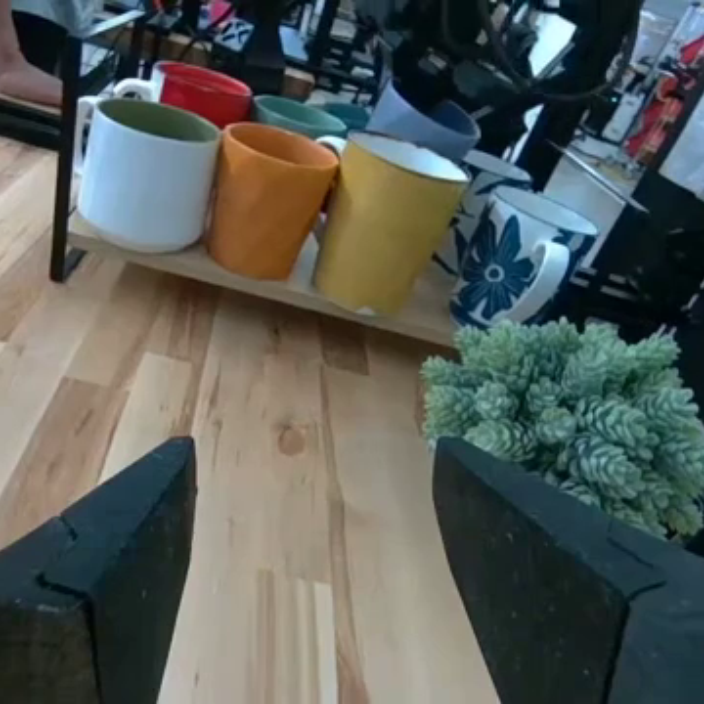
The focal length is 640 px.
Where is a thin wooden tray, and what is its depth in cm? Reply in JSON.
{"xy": [425, 323], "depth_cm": 51.9}
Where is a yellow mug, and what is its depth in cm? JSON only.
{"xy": [403, 184], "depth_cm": 44.4}
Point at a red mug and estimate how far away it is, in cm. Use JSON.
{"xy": [186, 87], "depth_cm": 54.4}
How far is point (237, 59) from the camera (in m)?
0.658
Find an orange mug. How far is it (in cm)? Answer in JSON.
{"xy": [276, 167], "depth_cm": 44.0}
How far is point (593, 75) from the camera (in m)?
0.658
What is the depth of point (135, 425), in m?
0.393
